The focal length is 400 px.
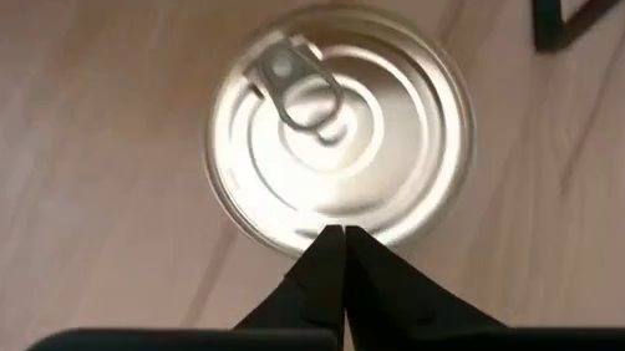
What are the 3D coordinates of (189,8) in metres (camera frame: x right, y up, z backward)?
(-0.059, 0.080, -0.190)

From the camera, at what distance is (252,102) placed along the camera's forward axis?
5.33 inches

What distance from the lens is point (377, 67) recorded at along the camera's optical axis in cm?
13.6

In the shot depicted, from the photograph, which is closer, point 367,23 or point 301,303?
point 301,303

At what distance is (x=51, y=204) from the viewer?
17.8 cm

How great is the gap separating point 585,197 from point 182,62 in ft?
0.603

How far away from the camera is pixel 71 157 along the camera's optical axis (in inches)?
7.14

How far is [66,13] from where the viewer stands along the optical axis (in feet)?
0.635

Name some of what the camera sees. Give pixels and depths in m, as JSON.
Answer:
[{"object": "silver pull-tab tin", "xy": [338, 126], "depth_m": 0.135}]

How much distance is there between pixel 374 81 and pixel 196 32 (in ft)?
0.322

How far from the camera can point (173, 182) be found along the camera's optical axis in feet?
0.580

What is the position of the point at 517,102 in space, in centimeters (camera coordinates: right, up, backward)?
(8.7, 3.1, -17.3)

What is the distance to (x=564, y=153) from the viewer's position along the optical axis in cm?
16.9

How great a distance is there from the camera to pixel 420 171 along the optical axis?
134mm

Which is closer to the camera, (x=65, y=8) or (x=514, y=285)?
(x=514, y=285)

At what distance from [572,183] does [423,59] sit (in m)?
0.087

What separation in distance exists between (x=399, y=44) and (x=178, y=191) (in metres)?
0.109

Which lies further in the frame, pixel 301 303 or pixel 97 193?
pixel 97 193
